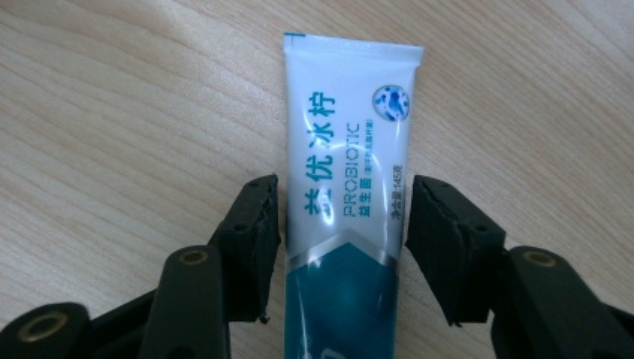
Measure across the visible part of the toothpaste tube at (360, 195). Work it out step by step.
Real size ≈ 3.1 cm
Opposite edges: (287, 195), (404, 195)
Size in the image = 404 - 287 = 117 px
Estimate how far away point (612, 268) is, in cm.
11.9
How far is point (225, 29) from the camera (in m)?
0.115
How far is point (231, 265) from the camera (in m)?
0.071
